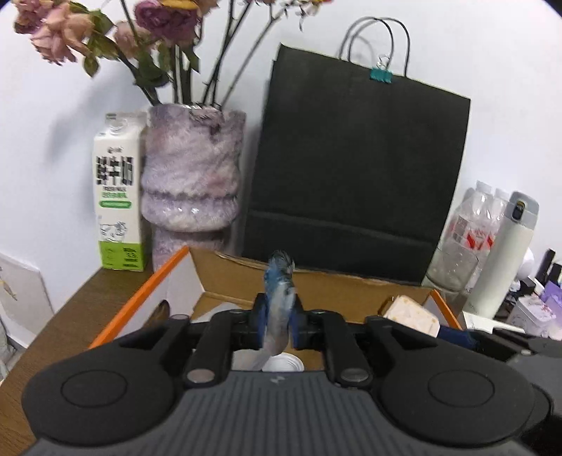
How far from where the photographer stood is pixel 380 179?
292mm

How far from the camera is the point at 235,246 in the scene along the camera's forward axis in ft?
1.215

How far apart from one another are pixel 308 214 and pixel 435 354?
0.254 m

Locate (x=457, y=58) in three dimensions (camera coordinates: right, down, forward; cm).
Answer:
(31.8, -31.5, 30.4)

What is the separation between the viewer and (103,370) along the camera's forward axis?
0.051 meters

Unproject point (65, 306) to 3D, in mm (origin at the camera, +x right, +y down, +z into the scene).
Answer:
(-281, 94, 250)

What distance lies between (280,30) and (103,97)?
1.068 feet

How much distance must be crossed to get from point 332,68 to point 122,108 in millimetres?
347

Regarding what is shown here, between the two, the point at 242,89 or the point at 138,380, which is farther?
the point at 242,89

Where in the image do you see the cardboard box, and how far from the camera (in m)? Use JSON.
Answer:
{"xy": [316, 281], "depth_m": 0.312}

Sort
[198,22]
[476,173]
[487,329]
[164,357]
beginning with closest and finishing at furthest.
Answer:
[164,357]
[198,22]
[487,329]
[476,173]

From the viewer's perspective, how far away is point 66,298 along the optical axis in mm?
516

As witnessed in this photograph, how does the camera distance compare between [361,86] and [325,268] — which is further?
[325,268]

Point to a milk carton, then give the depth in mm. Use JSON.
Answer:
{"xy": [118, 189], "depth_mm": 305}

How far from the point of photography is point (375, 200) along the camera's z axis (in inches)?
11.83

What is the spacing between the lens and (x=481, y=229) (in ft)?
1.204

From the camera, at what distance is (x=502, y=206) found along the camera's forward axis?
374mm

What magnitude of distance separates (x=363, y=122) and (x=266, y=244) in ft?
0.612

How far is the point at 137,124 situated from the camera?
29.4 centimetres

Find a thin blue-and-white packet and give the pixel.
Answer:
(279, 298)
